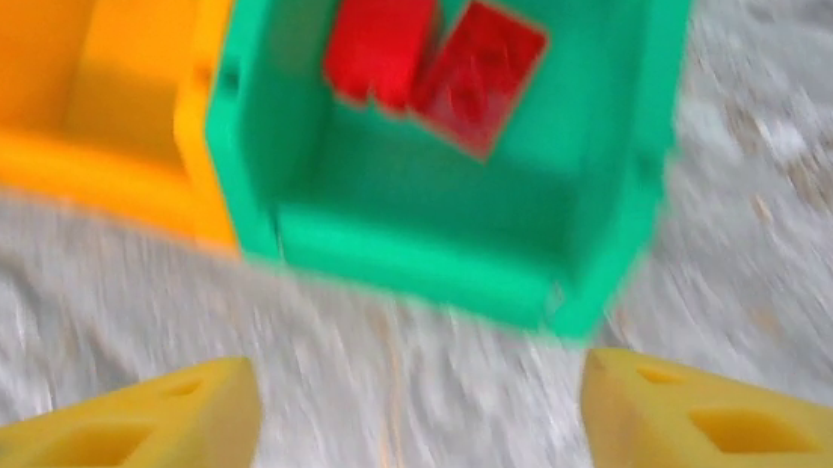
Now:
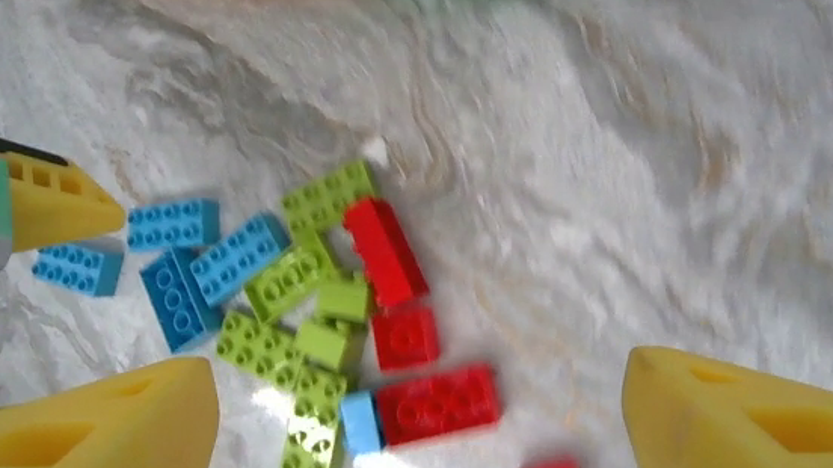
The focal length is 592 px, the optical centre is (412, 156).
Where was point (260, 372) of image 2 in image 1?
out of view
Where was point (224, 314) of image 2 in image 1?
out of view
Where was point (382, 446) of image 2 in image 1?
out of view
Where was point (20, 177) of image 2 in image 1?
out of view
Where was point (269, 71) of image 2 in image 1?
[135, 362]
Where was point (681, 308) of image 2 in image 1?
out of view
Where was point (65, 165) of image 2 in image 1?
out of view
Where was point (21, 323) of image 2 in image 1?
out of view
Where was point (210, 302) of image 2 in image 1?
out of view
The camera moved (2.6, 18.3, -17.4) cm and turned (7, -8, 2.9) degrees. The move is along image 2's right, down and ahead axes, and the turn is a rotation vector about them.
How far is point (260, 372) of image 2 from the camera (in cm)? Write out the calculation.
Match in image 1: out of view, so can't triangulate
Estimated depth ≈ 36.9 cm
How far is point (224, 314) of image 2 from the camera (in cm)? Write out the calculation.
Match in image 1: out of view, so can't triangulate
Estimated depth ≈ 39.8 cm
